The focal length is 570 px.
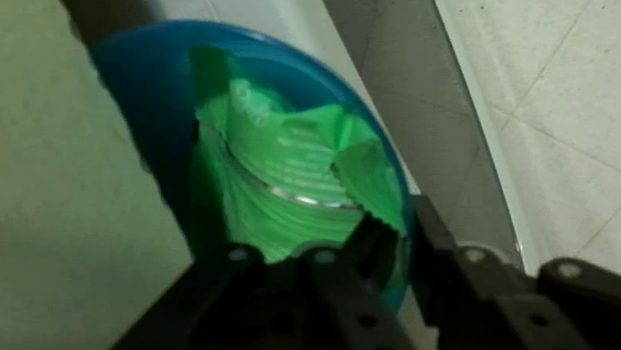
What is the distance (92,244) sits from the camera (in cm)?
12.6

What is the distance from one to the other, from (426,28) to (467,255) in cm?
29.0

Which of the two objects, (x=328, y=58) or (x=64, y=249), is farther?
(x=328, y=58)

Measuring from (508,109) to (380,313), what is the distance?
0.38m

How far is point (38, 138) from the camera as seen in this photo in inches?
4.64

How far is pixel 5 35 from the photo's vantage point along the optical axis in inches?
4.53

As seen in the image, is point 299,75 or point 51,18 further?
point 299,75

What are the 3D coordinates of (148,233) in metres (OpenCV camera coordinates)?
(-0.041, 0.015, 0.141)

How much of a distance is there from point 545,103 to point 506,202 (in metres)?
0.09

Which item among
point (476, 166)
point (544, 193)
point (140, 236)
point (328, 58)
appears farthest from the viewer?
point (544, 193)

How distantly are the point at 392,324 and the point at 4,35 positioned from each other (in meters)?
0.10

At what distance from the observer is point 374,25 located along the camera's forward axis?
1.354 ft

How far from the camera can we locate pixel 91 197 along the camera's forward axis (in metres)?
0.13

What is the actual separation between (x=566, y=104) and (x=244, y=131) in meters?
0.34

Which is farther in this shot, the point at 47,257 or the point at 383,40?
the point at 383,40

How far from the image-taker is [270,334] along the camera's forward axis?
0.382 ft

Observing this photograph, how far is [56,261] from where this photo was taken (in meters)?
0.12

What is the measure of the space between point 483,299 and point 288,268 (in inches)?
1.55

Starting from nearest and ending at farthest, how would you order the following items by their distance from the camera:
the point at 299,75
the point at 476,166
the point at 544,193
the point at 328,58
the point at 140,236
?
the point at 140,236 → the point at 299,75 → the point at 328,58 → the point at 476,166 → the point at 544,193

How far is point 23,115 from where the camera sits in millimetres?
116

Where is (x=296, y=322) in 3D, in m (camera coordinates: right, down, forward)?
(-0.003, 0.031, 0.119)

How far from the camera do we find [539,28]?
0.42m

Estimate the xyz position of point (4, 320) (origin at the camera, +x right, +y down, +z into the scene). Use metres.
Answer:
(-0.058, 0.028, 0.107)
